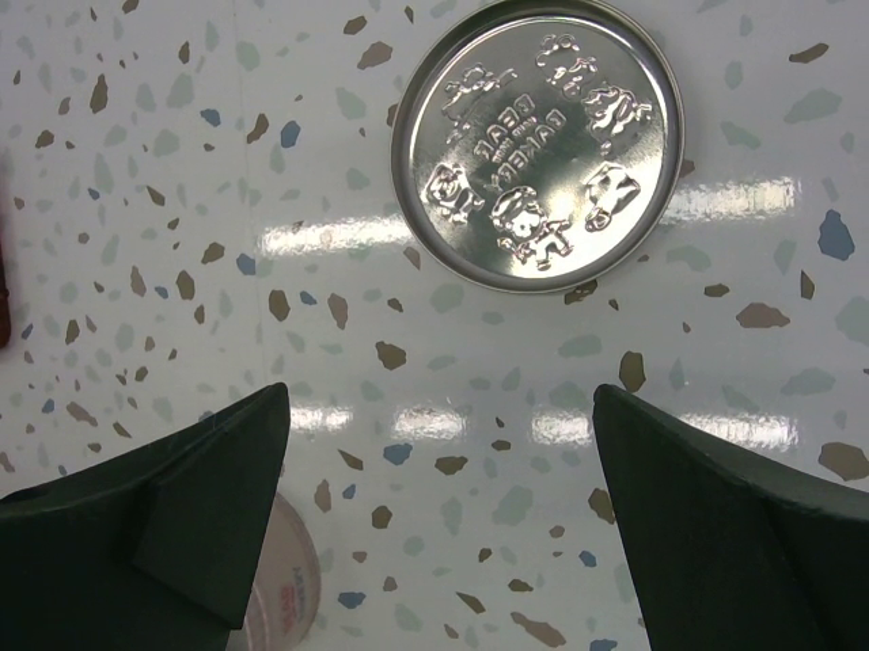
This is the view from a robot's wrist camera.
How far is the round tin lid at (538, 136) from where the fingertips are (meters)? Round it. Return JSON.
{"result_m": 0.16}
